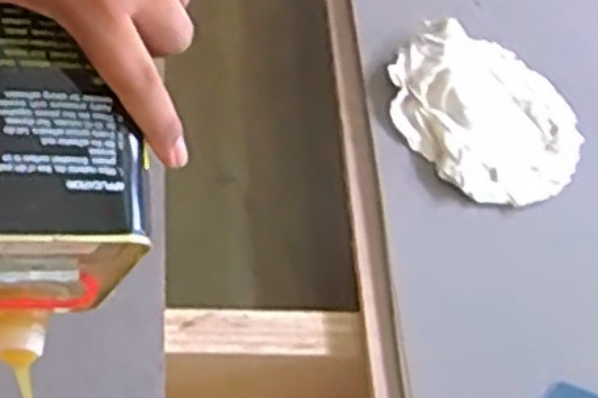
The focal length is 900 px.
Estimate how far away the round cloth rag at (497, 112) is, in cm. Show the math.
Endpoints: (407, 42), (559, 194)
Actual size ≈ 19.9 cm
Apparent size = √((559 − 407)² + (194 − 42)²) = 215 px
Distance = focal length × actual size / apparent size = 900 × 19.9 / 215 = 83.3 cm
